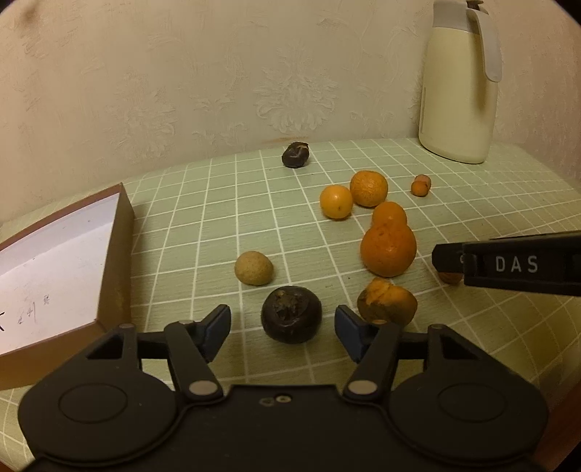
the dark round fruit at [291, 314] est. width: 3.7 cm
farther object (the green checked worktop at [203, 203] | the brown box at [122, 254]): The green checked worktop
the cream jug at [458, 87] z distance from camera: 28.0 cm
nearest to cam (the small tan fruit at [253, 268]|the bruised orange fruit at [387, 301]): The bruised orange fruit
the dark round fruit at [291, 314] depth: 15.4 cm
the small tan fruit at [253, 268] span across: 2.9 cm
